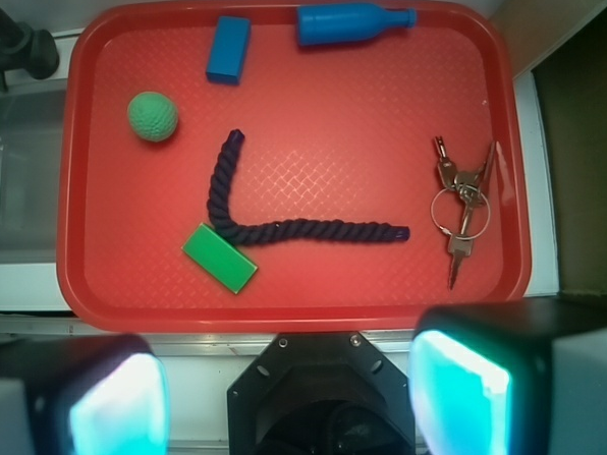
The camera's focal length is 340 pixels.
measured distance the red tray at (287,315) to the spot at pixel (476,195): 0.20 meters
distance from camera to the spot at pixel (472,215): 0.30 meters
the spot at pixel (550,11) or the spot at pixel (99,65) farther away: the spot at pixel (99,65)
